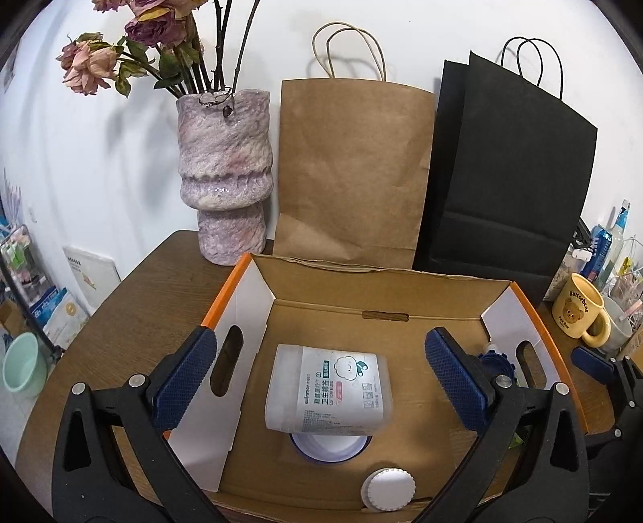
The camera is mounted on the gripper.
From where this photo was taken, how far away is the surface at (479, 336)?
0.255 metres
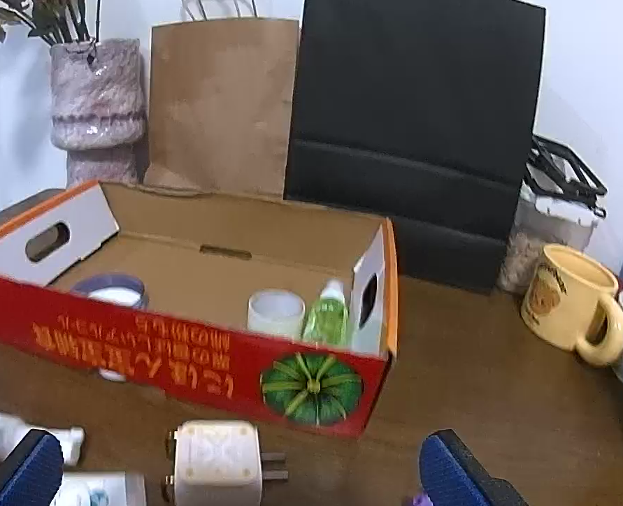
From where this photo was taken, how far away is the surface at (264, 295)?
0.339 metres
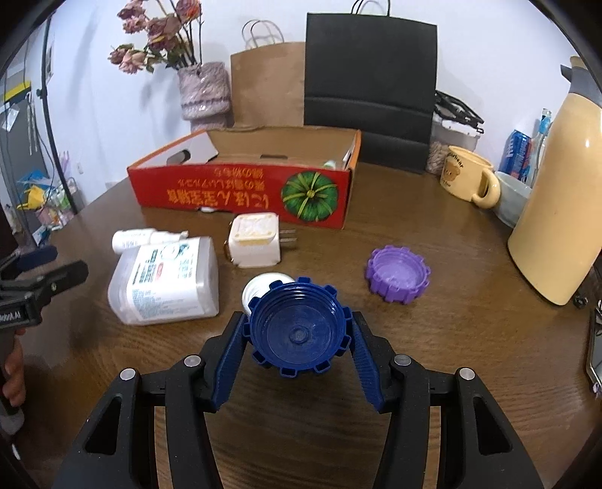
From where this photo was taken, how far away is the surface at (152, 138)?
0.663 metres
